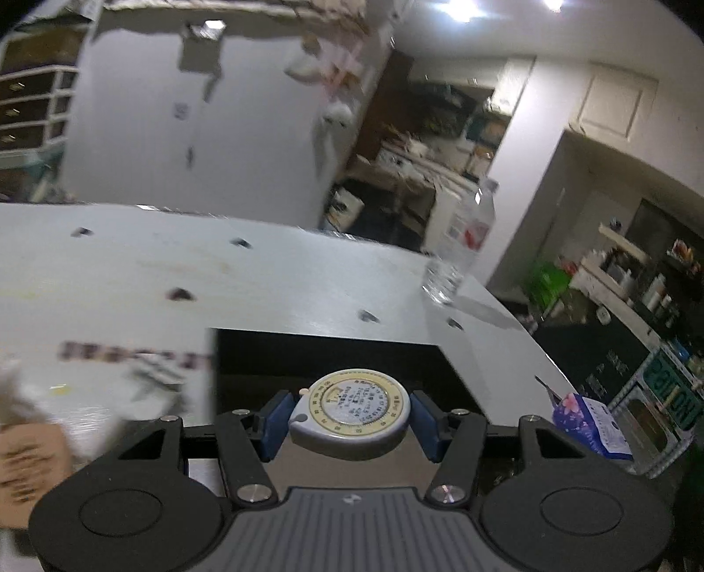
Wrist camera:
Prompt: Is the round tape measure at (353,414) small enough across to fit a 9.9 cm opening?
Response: Yes

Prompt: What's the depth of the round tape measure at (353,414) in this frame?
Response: It's 4.8 in away.

